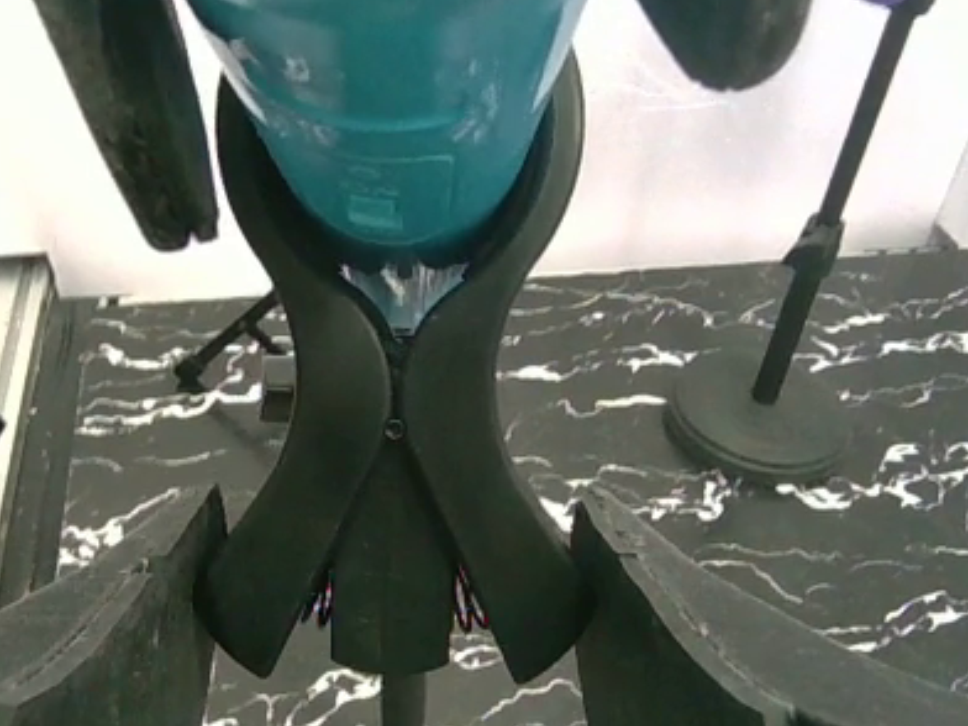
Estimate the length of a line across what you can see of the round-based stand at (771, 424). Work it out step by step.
Actual size ~ 11.0 cm
Edge pixels: (677, 378), (840, 459)
Apparent size = sqrt((840 - 677)**2 + (459 - 378)**2) = 182 px
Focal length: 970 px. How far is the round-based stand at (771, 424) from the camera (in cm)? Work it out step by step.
Distance from the camera = focal length * actual size / apparent size = 970 * 11.0 / 182 = 58.6 cm
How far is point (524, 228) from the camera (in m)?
0.110
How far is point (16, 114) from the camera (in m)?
0.655
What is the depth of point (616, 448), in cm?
60.1
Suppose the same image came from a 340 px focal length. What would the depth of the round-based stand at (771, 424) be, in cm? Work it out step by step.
Distance from the camera = focal length * actual size / apparent size = 340 * 11.0 / 182 = 20.5 cm
